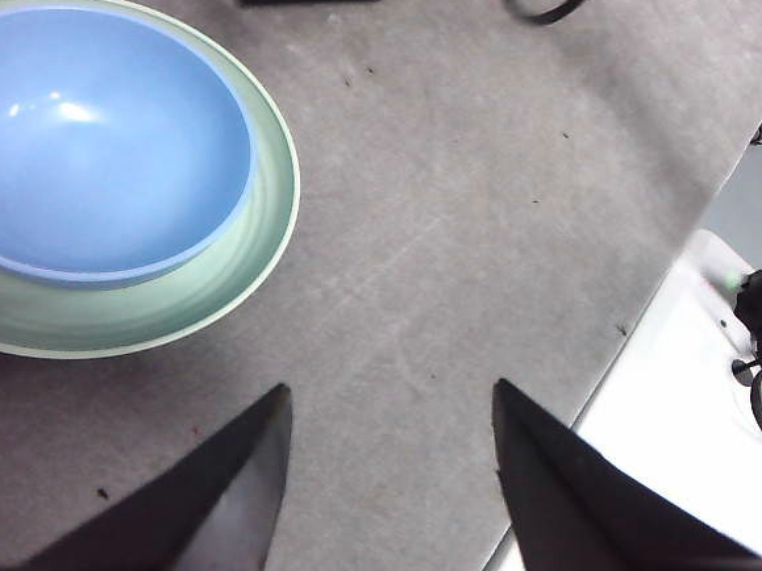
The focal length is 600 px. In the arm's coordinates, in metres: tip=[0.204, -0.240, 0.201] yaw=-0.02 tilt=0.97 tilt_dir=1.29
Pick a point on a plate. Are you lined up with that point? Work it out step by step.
Plate: at (228, 295)
Where the gripper would land if lowered straight down: (255, 526)
Error right in the picture: about -0.030 m
Error up in the picture: about 0.086 m
Picture right, in the arm's axes = (cos(yaw), sin(yaw)) = (cos(-0.02), sin(-0.02)) = (1.000, -0.020)
Picture up, in the arm's axes = (-sin(yaw), cos(yaw)) = (0.020, 1.000)
Move = error right * picture right + error up * picture up = -0.030 * (1.000, -0.020) + 0.086 * (0.020, 1.000) = (-0.028, 0.087) m
Target = tip + move = (0.204, -0.240) + (-0.028, 0.087) = (0.176, -0.153) m
Distance to move = sqrt((-0.028)^2 + 0.087^2) = 0.091 m
Lined up (within 0.02 m)? 0.091 >= 0.02, so no
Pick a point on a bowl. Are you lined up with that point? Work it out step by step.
Bowl: at (96, 138)
Where the gripper would land if lowered straight down: (255, 526)
Error right in the picture: about -0.102 m
Error up in the picture: about 0.165 m
Picture right, in the arm's axes = (cos(yaw), sin(yaw)) = (cos(-0.02), sin(-0.02)) = (1.000, -0.020)
Picture up, in the arm's axes = (-sin(yaw), cos(yaw)) = (0.020, 1.000)
Move = error right * picture right + error up * picture up = -0.102 * (1.000, -0.020) + 0.165 * (0.020, 1.000) = (-0.099, 0.167) m
Target = tip + move = (0.204, -0.240) + (-0.099, 0.167) = (0.105, -0.073) m
Distance to move = sqrt((-0.099)^2 + 0.167^2) = 0.194 m
Lined up (within 0.02 m)? 0.194 >= 0.02, so no
